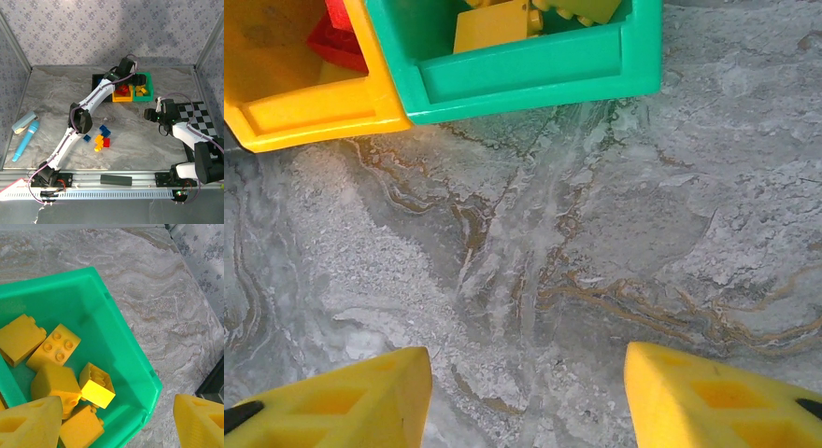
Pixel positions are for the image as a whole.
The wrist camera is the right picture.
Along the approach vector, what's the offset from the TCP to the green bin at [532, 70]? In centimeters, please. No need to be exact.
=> 10 cm.
